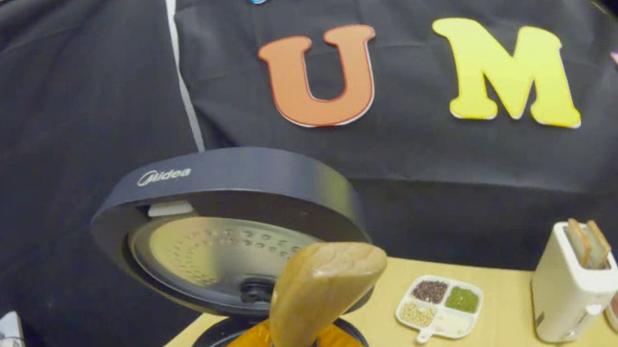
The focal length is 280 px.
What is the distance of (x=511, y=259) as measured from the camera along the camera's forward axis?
21.82 inches

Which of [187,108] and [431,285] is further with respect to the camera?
[187,108]

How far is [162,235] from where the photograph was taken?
169 millimetres

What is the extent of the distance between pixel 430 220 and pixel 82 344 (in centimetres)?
135.0

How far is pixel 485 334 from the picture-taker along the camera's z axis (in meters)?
0.328

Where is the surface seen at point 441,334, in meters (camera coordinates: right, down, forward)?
(0.245, 0.304, 0.353)

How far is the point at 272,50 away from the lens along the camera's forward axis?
2.202 feet

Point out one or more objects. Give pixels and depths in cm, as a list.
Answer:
- wooden spoon (319, 293): 7.8 cm

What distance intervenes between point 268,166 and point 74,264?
1.111 meters

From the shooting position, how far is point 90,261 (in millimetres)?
751

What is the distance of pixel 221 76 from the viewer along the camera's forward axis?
728 mm

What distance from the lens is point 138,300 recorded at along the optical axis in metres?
0.808

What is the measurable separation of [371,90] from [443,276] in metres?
0.526

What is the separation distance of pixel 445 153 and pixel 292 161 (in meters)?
0.574

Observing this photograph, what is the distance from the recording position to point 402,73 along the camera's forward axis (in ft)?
1.936

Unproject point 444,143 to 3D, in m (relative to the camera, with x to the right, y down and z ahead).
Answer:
(0.325, -0.092, 0.594)

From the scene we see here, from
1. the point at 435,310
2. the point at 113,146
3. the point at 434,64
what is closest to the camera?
the point at 435,310

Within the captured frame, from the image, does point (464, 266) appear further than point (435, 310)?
Yes
